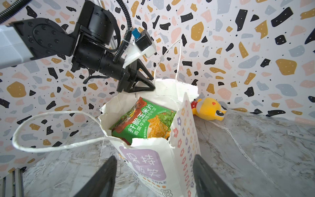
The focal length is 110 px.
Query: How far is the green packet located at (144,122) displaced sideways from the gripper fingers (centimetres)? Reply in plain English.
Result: Just about 2.1 cm to the left.
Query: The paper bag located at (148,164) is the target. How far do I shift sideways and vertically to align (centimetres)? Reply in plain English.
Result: Move 0.9 cm to the left and 6.4 cm down.
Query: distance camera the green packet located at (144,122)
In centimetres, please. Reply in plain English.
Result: Close to 24.7 cm.
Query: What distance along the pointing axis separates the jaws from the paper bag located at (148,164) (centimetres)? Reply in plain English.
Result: Estimated 4.1 cm.
